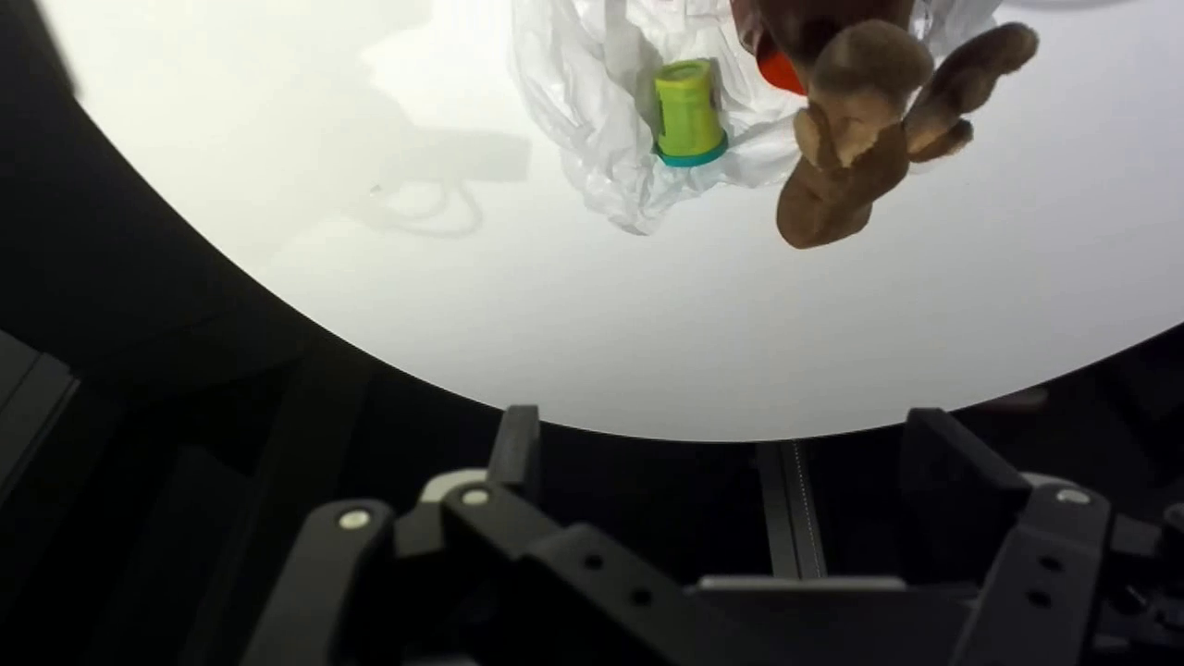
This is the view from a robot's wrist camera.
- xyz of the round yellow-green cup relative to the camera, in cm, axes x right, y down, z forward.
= (6.4, -13.0, 44.9)
